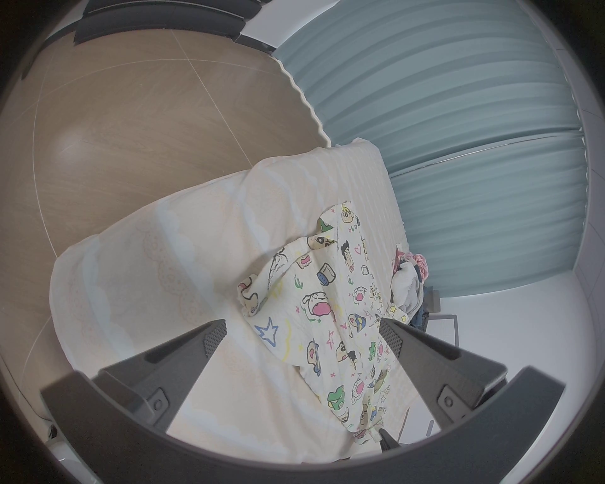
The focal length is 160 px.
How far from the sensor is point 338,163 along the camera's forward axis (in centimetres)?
39.2

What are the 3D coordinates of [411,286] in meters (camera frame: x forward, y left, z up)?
(0.568, -0.437, -0.176)

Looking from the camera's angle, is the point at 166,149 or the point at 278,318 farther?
the point at 166,149

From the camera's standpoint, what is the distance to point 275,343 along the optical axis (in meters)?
0.130

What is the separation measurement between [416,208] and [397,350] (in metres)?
1.676

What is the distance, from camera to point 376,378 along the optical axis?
0.335 meters

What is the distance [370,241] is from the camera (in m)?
0.454

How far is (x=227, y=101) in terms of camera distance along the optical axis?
625mm

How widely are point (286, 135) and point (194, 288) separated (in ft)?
3.607

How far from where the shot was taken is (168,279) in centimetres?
9.9

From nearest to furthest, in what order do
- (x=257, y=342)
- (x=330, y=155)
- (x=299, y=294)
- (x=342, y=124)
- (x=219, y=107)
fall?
(x=257, y=342) → (x=299, y=294) → (x=330, y=155) → (x=219, y=107) → (x=342, y=124)

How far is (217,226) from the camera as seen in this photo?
140 millimetres

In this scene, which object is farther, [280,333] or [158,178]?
[158,178]

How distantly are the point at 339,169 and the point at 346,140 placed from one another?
124.7cm

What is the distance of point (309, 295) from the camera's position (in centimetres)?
19.2

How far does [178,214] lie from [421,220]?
1799 mm

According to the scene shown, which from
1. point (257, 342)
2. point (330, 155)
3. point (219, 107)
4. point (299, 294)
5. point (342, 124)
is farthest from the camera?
point (342, 124)

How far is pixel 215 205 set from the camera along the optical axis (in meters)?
0.145

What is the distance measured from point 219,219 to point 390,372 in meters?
0.777

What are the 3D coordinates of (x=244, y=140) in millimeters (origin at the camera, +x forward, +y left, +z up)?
(688, 277, 491)

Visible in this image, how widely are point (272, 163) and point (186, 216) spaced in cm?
16.6

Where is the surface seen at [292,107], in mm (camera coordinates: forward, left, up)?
(1070, 76, 1069)

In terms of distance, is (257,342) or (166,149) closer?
(257,342)
